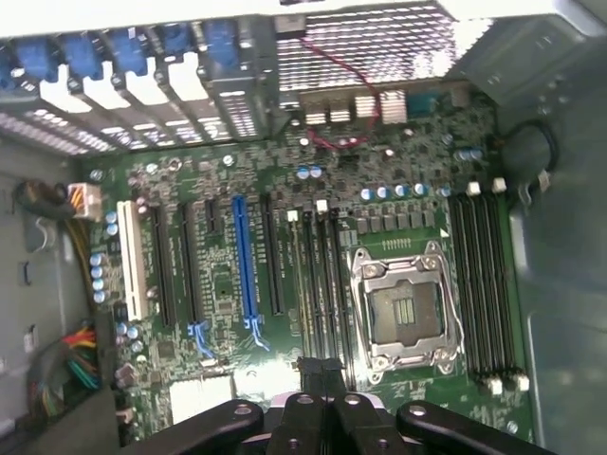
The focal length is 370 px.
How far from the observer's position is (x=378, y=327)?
0.951 ft

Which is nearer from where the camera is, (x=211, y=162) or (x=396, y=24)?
(x=396, y=24)

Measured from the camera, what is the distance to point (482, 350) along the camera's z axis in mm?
291

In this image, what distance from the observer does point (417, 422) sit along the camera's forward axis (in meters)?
0.096

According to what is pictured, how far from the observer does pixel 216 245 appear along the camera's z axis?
290 mm

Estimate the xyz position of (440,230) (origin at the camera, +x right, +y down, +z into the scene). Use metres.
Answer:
(0.110, -0.001, 0.296)

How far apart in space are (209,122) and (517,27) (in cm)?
18.2

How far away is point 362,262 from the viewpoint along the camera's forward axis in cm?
29.2

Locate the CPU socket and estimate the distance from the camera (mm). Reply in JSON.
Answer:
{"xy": [405, 308], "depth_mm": 291}

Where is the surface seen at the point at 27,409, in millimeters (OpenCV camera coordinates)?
(-158, 102, 212)

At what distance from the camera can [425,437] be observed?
95 millimetres

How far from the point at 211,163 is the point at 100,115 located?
9.3 centimetres

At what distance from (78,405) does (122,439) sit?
0.071m

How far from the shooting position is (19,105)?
0.604ft

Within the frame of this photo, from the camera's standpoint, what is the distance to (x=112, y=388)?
10.94 inches

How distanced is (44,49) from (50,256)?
0.143 metres

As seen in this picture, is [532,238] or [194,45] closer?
[194,45]

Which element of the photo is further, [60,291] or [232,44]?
[60,291]
